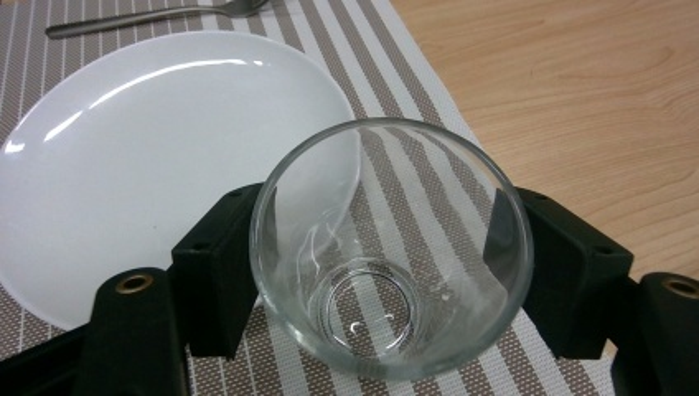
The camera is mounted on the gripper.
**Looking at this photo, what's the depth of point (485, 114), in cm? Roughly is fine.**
It's roughly 24cm from the lens.

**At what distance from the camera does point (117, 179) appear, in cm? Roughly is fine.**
The camera is 21cm from point (117, 179).

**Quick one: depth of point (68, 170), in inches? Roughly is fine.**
It's 8in away.

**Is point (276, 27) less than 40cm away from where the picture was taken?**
yes

